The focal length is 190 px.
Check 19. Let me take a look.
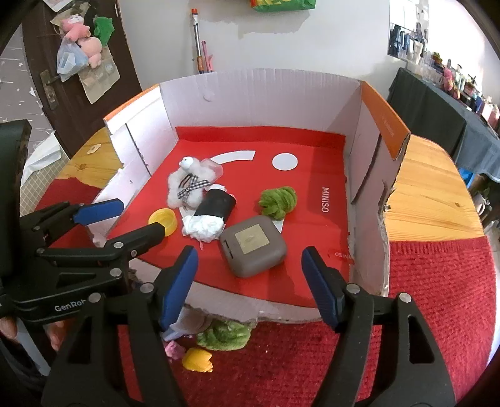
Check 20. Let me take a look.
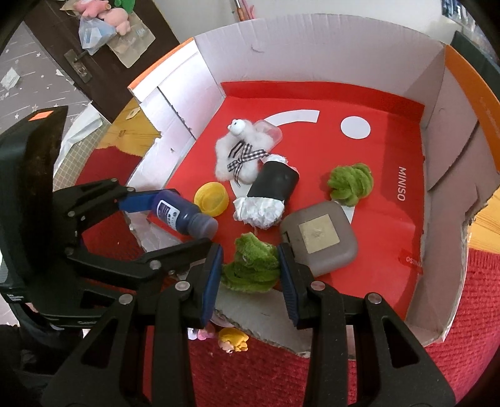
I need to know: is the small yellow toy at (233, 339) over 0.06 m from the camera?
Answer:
Yes.
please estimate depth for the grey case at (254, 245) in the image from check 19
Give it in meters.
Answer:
0.147 m.
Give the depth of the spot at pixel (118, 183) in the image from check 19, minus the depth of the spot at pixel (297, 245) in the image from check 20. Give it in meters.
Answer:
0.081 m.
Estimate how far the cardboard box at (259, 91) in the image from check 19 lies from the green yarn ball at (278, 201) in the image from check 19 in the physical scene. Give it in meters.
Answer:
0.142 m.
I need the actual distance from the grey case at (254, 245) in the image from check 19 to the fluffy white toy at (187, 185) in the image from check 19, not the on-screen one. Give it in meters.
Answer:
0.103 m.
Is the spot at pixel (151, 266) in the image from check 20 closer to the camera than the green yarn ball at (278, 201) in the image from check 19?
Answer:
Yes.
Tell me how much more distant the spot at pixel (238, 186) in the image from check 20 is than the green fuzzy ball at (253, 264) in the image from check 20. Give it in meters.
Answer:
0.074 m.
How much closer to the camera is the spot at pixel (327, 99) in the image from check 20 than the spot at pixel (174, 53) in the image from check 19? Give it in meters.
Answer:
0.768 m.
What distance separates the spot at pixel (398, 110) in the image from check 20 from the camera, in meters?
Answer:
0.142 m.
